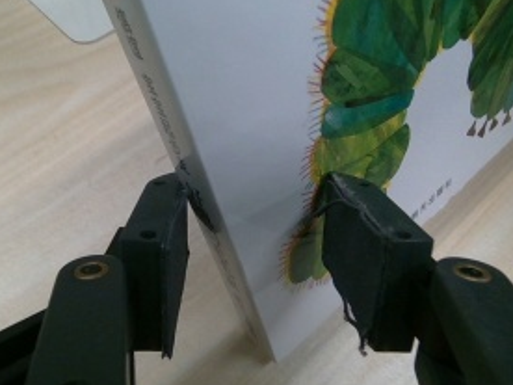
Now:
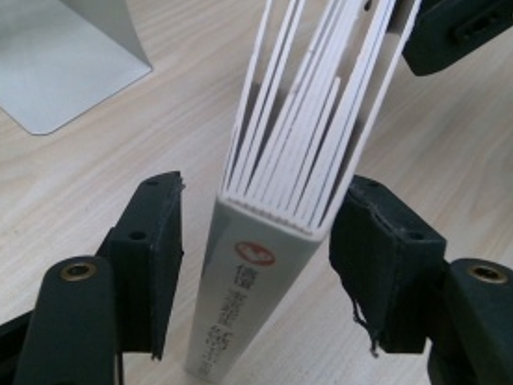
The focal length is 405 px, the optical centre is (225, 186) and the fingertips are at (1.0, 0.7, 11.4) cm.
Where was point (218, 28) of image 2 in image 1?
out of view
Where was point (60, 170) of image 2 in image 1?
[102, 78]
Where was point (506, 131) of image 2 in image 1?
out of view
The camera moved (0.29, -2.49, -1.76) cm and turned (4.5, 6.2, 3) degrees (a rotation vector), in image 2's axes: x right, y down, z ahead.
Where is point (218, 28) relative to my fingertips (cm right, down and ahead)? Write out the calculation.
In image 1: out of view, so can't triangulate
Estimated depth: about 29.0 cm
Right of the camera = (x - centre x) * depth / focal length = (218 - 225) * 29.0 / 405 = -0.5 cm
Down from the camera = (y - centre y) * depth / focal length = (28 - 186) * 29.0 / 405 = -11.3 cm
From the fingertips = (right, down, depth) - fingertips = (-0.5, -11.3, 29.0) - (1.0, 0.7, 11.4) = (-1.5, -12.0, 17.6) cm
Between the fingers? no
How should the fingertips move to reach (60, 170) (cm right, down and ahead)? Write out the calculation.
In image 1: (102, 78)
Lens distortion: small
With the camera's turn undone = (102, 78) rotated by (-4.5, -6.2, -3) degrees = (50, 116)
Shift in y = 116 - 170 = -54 px
Pixels from centre = 116 - 186 = -70 px
Depth = (focal length * move down - pixels from centre * move ahead) / shift = (405 * (-2.49) - (-70) * (-1.76)) / (-54) = (-1008.45 - 123.2) / (-54) = -1131.65 / (-54) = 21.0 cm
Right of the camera = (x - centre x) * depth / focal length = (60 - 225) * 21.0 / 405 = -8.6 cm
Down from the camera = (y - centre y) * depth / focal length = (170 - 186) * 21.0 / 405 = -0.8 cm
From the fingertips = (right, down, depth) - fingertips = (-8.6, -0.8, 21.0) - (1.0, 0.7, 11.4) = (-9.6, -1.5, 9.6) cm
Between the fingers? no
